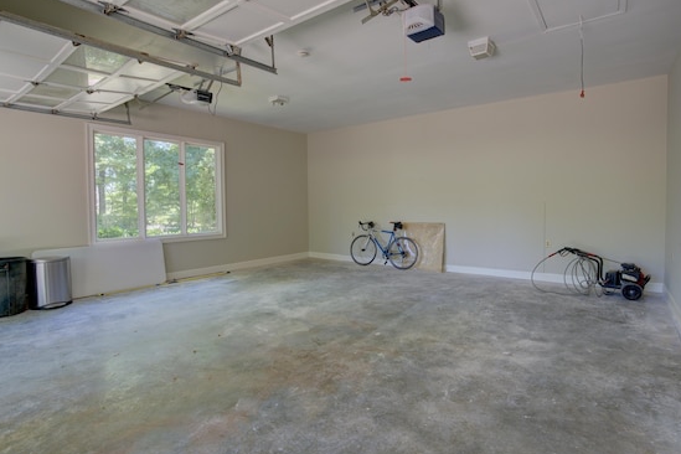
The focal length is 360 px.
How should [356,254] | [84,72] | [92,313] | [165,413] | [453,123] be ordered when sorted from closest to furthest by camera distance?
[165,413], [84,72], [92,313], [453,123], [356,254]

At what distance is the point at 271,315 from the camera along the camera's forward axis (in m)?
4.13

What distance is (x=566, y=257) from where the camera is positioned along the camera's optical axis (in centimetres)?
529

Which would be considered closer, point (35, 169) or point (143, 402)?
point (143, 402)

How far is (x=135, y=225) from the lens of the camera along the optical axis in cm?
574

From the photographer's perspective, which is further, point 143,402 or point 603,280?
point 603,280

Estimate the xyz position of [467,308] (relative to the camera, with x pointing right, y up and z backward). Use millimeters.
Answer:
(1533, -976, -4239)

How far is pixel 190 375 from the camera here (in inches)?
108

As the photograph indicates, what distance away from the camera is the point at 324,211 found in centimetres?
828

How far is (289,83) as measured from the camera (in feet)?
15.8

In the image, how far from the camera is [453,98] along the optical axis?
220 inches

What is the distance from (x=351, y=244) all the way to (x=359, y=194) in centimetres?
111

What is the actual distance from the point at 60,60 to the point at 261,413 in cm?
325

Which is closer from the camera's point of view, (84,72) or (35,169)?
(84,72)

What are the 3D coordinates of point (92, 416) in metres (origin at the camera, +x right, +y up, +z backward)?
(-1.50, -1.15, -2.26)

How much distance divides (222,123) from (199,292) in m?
3.22

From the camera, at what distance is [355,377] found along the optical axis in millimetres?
2614

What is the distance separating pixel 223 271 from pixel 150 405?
15.0 feet

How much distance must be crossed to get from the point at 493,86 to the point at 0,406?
5.94 metres

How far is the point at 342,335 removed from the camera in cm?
345

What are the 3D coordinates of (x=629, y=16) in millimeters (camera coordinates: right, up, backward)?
(2559, 1859, -2989)

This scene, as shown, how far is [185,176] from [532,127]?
5.83 m

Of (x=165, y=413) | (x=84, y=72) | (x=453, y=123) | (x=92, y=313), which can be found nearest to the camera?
(x=165, y=413)
